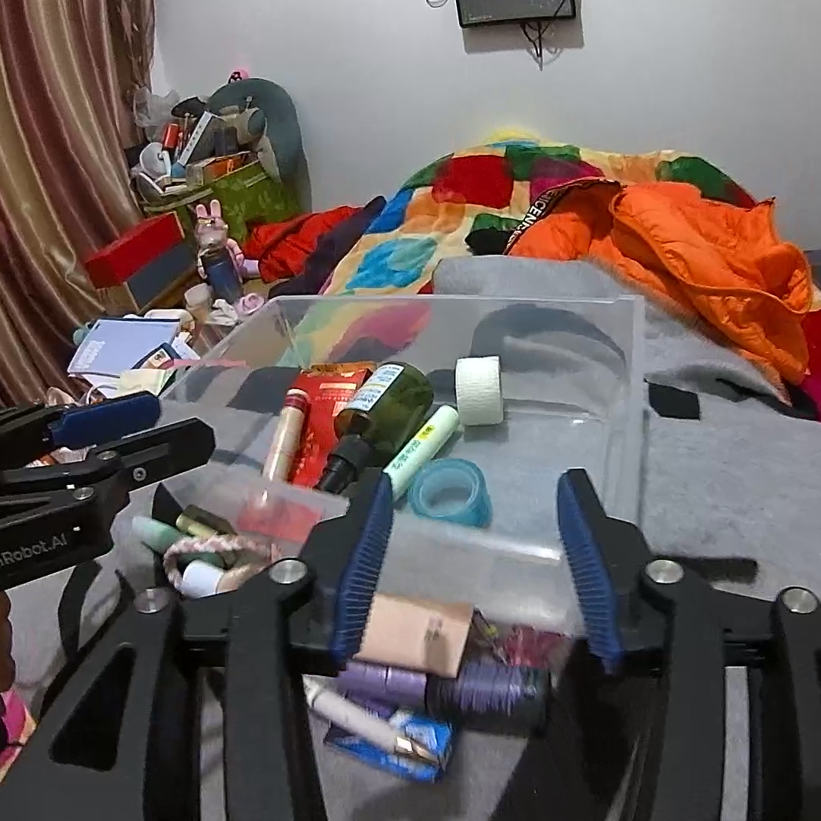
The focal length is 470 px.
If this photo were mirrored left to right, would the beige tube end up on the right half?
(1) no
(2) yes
(2)
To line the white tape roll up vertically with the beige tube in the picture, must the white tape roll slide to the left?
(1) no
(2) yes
(2)
